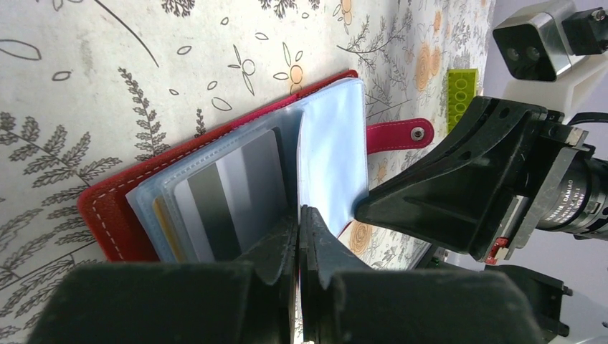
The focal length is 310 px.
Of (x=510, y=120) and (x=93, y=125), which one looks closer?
(x=93, y=125)

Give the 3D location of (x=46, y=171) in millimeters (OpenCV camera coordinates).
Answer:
(-68, -1, 80)

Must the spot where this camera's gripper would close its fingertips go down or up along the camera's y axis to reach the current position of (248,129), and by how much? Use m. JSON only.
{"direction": "up", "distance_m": 0.038}

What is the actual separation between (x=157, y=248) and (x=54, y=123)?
46 millimetres

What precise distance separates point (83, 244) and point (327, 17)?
14.9 centimetres

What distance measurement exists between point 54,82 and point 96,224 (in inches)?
1.57

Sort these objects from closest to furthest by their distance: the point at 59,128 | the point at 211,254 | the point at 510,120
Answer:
the point at 59,128
the point at 211,254
the point at 510,120

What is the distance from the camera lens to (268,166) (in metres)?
0.137

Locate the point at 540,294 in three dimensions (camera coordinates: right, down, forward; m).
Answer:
(0.265, 0.135, 0.344)

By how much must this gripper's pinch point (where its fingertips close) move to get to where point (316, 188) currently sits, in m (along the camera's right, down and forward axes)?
(0.008, -0.011, 0.026)

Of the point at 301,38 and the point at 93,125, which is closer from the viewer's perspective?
the point at 93,125

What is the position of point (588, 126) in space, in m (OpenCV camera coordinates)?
(0.491, -0.085, 0.529)

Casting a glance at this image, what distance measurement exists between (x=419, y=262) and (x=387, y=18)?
0.321 m

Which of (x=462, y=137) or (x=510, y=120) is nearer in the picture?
(x=510, y=120)

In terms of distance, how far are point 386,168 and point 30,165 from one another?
0.237 metres

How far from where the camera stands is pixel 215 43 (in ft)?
0.371

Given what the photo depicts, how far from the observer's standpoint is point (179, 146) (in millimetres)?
108

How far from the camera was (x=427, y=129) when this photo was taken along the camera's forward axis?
8.17 inches

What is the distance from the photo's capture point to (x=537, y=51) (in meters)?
0.187

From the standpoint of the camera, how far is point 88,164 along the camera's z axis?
0.287 ft

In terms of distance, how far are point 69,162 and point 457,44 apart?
426 millimetres

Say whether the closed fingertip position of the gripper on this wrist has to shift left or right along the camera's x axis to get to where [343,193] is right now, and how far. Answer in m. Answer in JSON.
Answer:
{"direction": "right", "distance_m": 0.027}

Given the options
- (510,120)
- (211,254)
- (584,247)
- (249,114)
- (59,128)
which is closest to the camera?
(59,128)

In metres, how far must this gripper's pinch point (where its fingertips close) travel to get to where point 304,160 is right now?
0.028

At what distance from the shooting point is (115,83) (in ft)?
0.293

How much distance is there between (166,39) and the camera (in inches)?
3.89

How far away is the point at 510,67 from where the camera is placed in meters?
0.216
